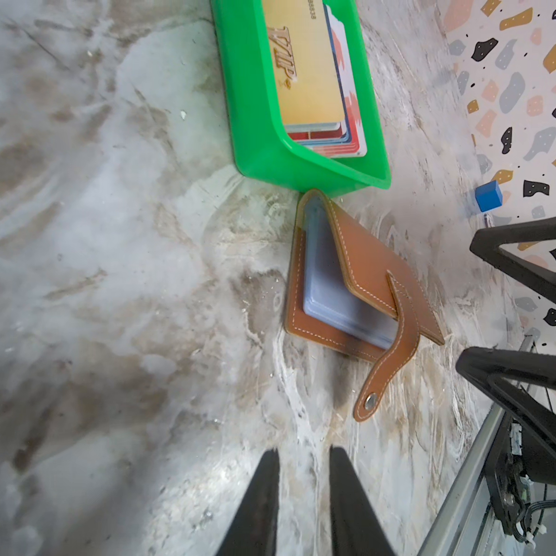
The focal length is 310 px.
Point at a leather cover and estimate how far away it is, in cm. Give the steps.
Position in the image: (379, 276)
Endpoints: (295, 230), (401, 367)
Apparent size = sqrt((401 - 295)^2 + (367 - 230)^2) = 173 px
True size ≈ 9.2 cm
Distance = focal length * true size / apparent size = 310 * 9.2 / 173 = 16.5 cm
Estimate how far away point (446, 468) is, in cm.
26.0
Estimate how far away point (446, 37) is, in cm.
63.8
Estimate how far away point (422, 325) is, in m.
0.179
